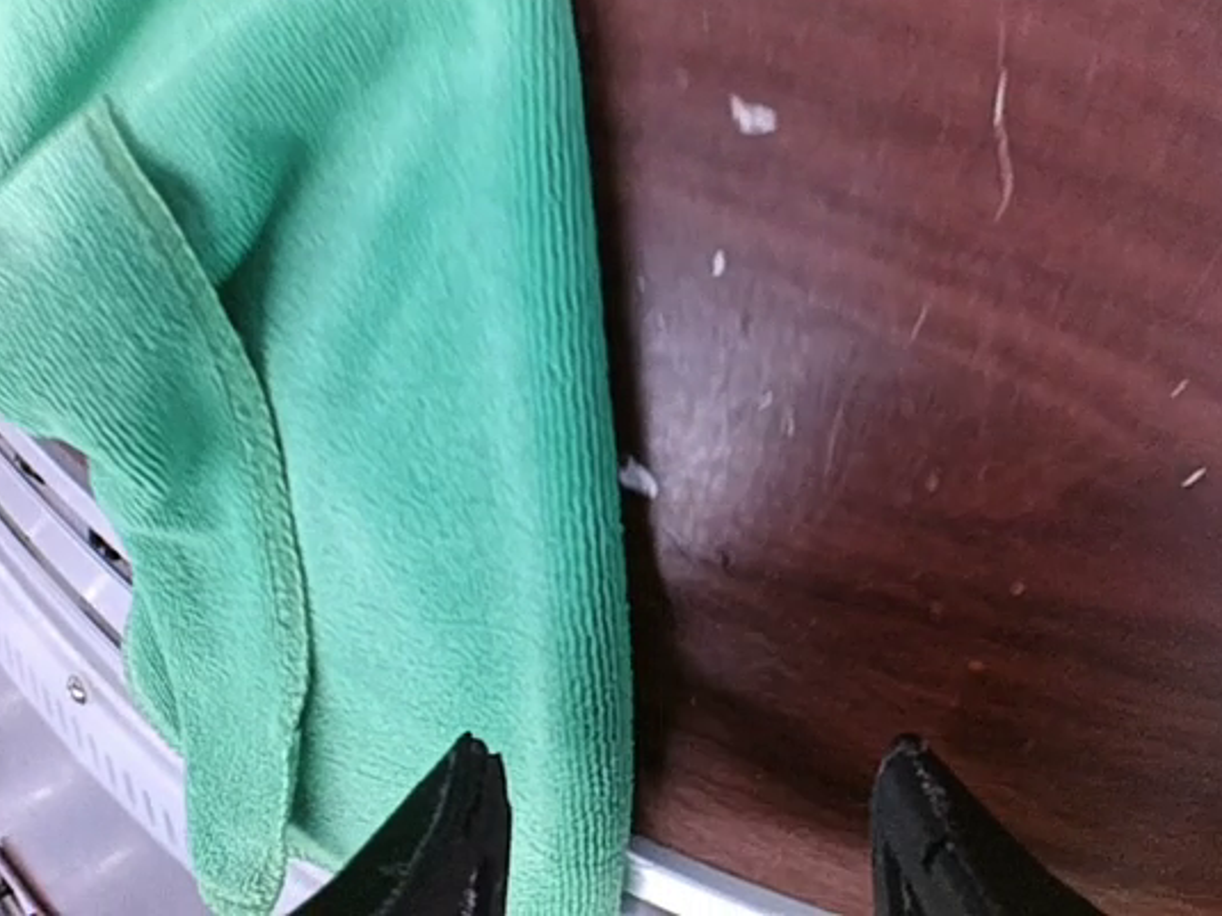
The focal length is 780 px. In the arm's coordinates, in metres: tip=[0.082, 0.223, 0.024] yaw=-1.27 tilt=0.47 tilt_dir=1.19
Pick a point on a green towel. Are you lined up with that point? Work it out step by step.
Green towel: pixel (263, 231)
Where the gripper would land: (730, 709)
Error right in the image ≈ -0.073 m
Error up in the image ≈ 0.074 m
Image right, in the arm's axes = (cos(yaw), sin(yaw)) = (cos(-1.27), sin(-1.27)) = (0.296, -0.955)
Image up, in the arm's axes = (-sin(yaw), cos(yaw)) = (0.955, 0.296)
Move = error right × image right + error up × image up = -0.073 × (0.296, -0.955) + 0.074 × (0.955, 0.296) = (0.049, 0.092) m
Goal = tip + move = (0.082, 0.223) + (0.049, 0.092) = (0.131, 0.315) m
Distance to move = √(0.049² + 0.092²) = 0.104 m
Lined up (within 0.02 m)? 0.104 ≥ 0.02, so no
